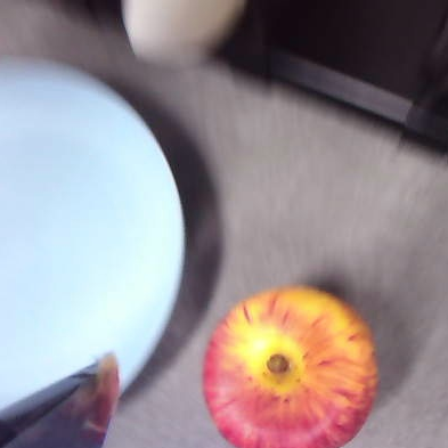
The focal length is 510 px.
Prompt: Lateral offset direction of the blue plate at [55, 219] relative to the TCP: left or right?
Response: left

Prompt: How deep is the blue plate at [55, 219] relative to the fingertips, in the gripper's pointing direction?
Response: approximately 15.4 centimetres

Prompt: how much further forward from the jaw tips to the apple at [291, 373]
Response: approximately 4.8 centimetres

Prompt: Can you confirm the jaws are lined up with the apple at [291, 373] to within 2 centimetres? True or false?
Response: false

